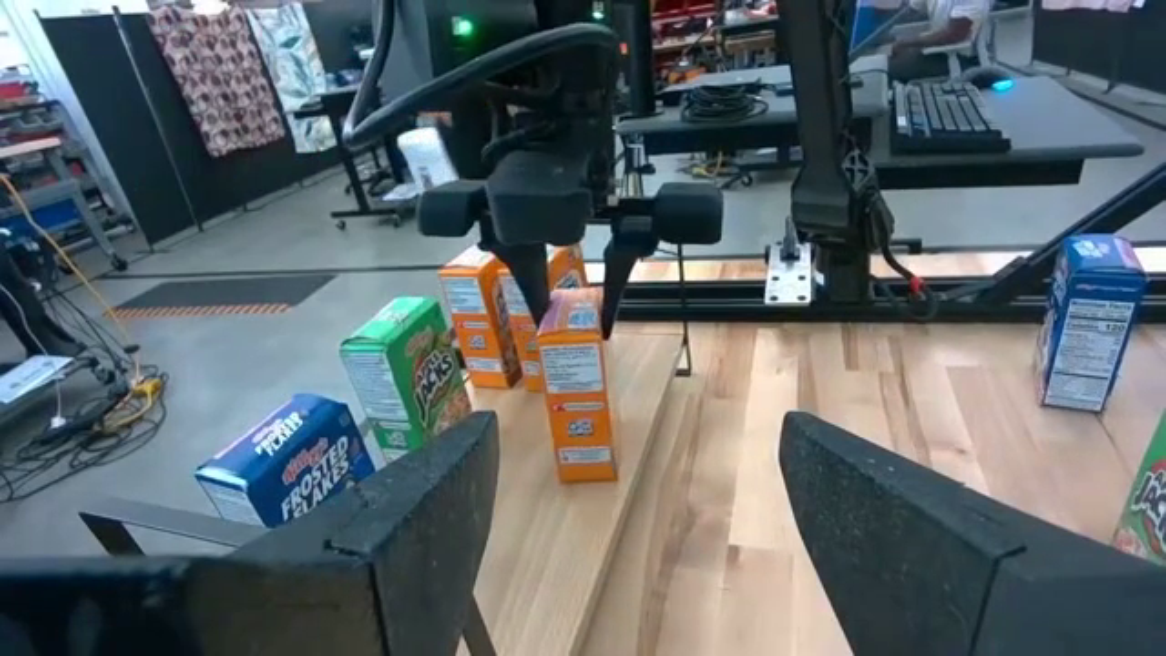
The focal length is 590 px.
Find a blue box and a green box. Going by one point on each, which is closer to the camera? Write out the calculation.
Blue box: at (276, 461), depth ≈ 30.4 cm
Green box: at (405, 372), depth ≈ 41.8 cm
Comparison: 30.4 < 41.8
Answer: blue box
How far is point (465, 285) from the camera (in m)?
0.506
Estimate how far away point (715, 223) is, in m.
0.335
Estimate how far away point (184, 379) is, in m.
2.736
